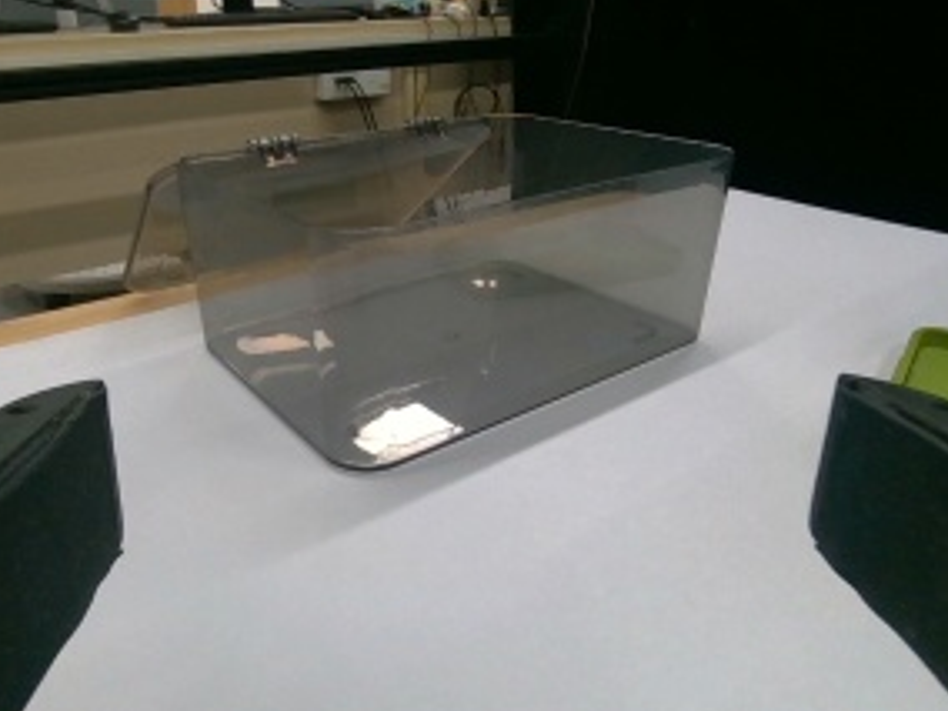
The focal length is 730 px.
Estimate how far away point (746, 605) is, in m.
0.219
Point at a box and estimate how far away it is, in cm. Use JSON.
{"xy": [448, 268], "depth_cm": 26.4}
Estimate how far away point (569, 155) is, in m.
0.430
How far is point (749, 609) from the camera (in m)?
0.218
